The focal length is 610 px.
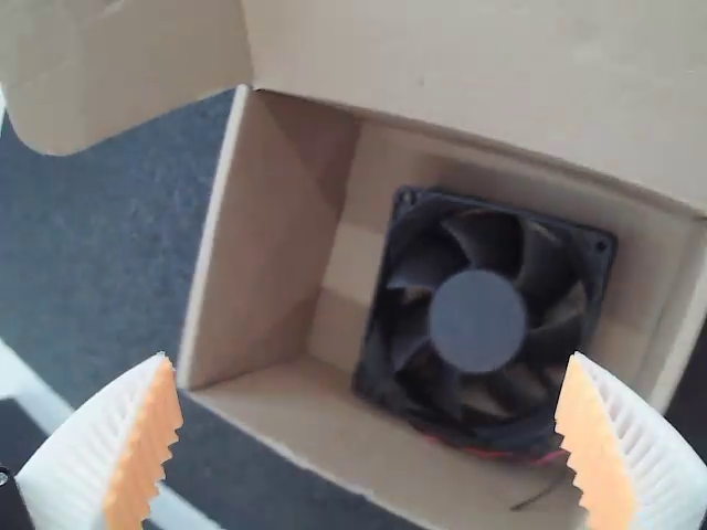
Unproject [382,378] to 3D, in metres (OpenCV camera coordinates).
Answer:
(0.009, 0.042, 0.256)

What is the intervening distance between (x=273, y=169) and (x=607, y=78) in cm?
13.7

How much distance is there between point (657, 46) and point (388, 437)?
0.182m

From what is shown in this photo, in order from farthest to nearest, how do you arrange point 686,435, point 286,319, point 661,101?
point 286,319 → point 686,435 → point 661,101

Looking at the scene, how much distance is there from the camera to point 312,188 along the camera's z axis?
0.860 ft

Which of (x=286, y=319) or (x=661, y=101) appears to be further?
(x=286, y=319)

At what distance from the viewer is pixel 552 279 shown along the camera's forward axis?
227 mm

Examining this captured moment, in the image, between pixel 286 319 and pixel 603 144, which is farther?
pixel 286 319

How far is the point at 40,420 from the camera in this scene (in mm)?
453

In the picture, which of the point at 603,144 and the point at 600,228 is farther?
the point at 600,228

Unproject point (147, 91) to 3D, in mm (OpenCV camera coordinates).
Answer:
(-65, -57, 166)

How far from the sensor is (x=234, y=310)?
0.240m

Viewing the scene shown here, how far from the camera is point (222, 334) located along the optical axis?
23.8cm

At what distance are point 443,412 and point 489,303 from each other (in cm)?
5.4

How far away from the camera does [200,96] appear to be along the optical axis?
0.185m

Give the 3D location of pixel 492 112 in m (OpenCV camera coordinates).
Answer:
(0.036, -0.046, 0.161)

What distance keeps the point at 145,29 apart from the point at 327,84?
0.207 feet

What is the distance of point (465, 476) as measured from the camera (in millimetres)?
228

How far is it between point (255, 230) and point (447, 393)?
104 millimetres

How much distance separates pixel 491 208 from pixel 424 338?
0.060m

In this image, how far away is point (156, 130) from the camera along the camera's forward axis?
355 mm

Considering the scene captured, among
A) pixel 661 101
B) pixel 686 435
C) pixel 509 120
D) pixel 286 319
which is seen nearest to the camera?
pixel 661 101

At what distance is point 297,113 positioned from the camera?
0.768 feet
